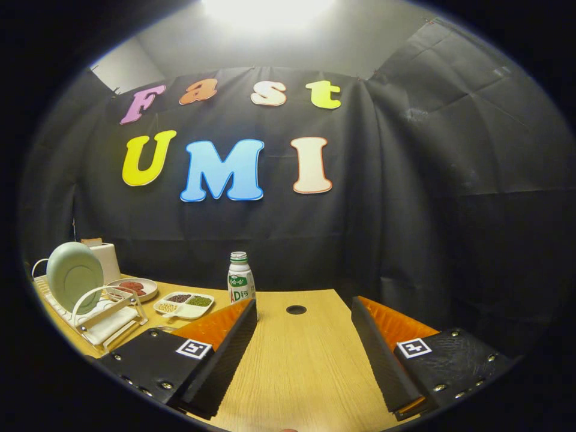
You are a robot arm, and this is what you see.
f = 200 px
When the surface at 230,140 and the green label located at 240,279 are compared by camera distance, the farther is the surface at 230,140.
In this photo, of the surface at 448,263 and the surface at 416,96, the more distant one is the surface at 416,96.
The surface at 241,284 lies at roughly 393mm from the camera.
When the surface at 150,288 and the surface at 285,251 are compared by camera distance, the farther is the surface at 285,251.
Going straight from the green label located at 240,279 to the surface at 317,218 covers 488mm.
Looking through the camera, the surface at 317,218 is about 804mm away.
